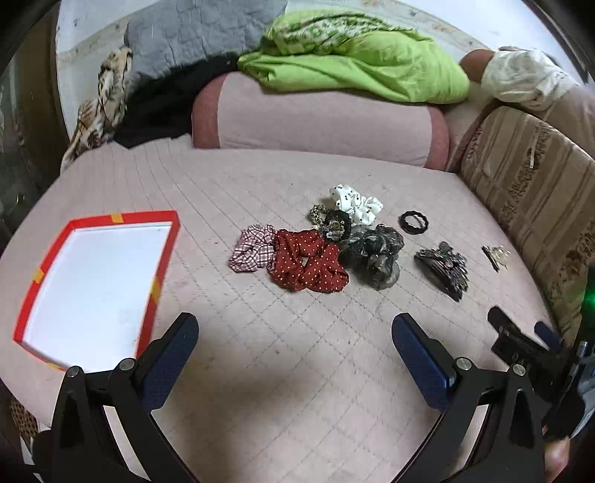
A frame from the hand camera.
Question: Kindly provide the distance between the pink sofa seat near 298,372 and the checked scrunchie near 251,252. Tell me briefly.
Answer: That's roughly 15.6 centimetres.

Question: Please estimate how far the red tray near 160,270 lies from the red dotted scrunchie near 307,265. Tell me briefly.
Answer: About 18.7 centimetres apart.

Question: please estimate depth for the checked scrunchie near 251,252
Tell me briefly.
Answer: About 29.0 centimetres from the camera.

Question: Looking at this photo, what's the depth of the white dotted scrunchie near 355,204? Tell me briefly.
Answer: About 37.9 centimetres from the camera.

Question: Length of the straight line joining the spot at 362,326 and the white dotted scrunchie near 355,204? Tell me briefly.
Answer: My estimate is 20.9 centimetres.

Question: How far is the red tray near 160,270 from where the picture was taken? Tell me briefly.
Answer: Around 25.6 centimetres.

